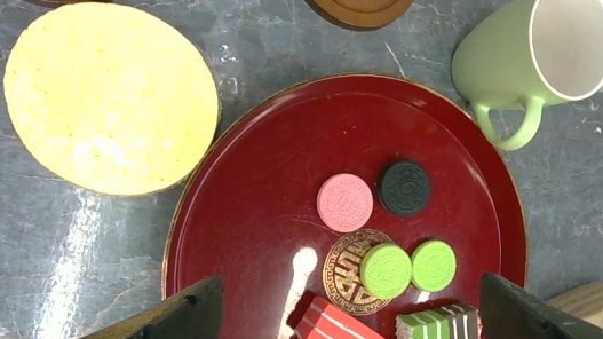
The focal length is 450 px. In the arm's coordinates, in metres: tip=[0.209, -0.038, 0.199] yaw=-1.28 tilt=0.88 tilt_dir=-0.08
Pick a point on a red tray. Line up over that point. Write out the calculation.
Red tray: pixel (235, 249)
Going straight down, the gripper lands at: (247, 238)
Error right in the image ≈ -0.008 m
Error up in the image ≈ -0.007 m
Image right, in the arm's axes = (cos(yaw), sin(yaw)) = (cos(-1.28), sin(-1.28)) = (0.287, -0.958)
Image up, in the arm's axes = (-sin(yaw), cos(yaw)) = (0.958, 0.287)
Move = error right × image right + error up × image up = -0.008 × (0.287, -0.958) + (-0.007) × (0.958, 0.287) = (-0.009, 0.006) m
New position = tip + move = (0.209, -0.038) + (-0.009, 0.006) = (0.200, -0.032) m
Length of the move = √((-0.009)² + 0.006²) = 0.011 m
Lined up to begin with (within 0.02 m)? 0.011 < 0.02, so yes
